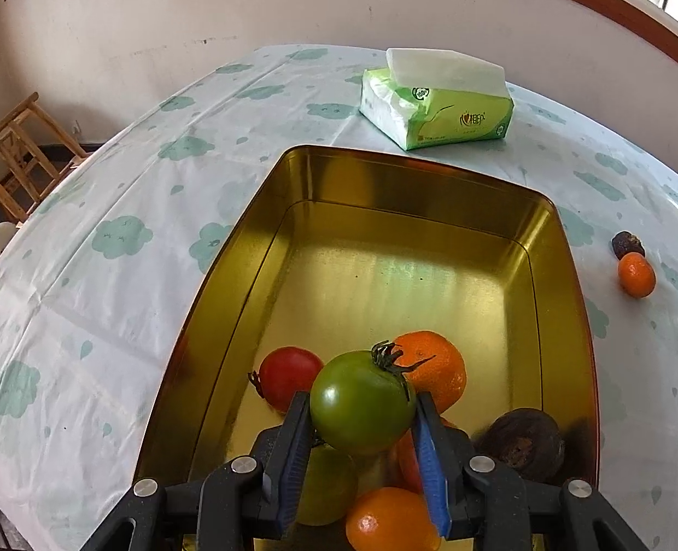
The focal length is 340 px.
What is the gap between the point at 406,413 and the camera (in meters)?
0.10

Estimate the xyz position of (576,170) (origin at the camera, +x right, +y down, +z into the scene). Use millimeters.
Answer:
(265, -130, 303)

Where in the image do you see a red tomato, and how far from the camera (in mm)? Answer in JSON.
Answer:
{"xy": [290, 378], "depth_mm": 139}

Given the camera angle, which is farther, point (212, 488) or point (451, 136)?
point (451, 136)

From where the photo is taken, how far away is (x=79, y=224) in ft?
0.80

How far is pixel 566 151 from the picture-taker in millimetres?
327

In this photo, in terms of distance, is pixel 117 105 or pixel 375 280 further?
pixel 117 105

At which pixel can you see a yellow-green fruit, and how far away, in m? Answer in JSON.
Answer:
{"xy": [325, 482], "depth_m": 0.107}

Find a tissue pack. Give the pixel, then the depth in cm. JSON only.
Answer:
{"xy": [437, 102], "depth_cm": 26.1}

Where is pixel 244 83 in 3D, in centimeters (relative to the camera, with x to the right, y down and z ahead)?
(-13.7, -27.6, 41.2)

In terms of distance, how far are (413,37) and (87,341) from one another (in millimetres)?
825

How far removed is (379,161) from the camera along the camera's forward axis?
0.659ft

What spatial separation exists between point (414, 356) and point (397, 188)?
0.392 ft

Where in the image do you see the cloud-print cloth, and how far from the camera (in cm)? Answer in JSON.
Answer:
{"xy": [109, 293], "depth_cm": 19.7}

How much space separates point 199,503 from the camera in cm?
5.8

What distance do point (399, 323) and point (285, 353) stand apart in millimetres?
70

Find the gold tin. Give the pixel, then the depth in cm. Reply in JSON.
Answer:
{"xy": [311, 179], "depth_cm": 22.0}

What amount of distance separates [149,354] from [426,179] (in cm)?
19.9

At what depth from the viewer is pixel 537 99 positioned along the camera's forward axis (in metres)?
0.43

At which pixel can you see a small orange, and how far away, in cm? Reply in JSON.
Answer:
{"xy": [635, 274], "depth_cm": 18.4}

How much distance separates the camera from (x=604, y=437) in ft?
0.45

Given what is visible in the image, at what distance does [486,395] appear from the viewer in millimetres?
157

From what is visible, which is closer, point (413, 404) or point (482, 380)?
point (413, 404)
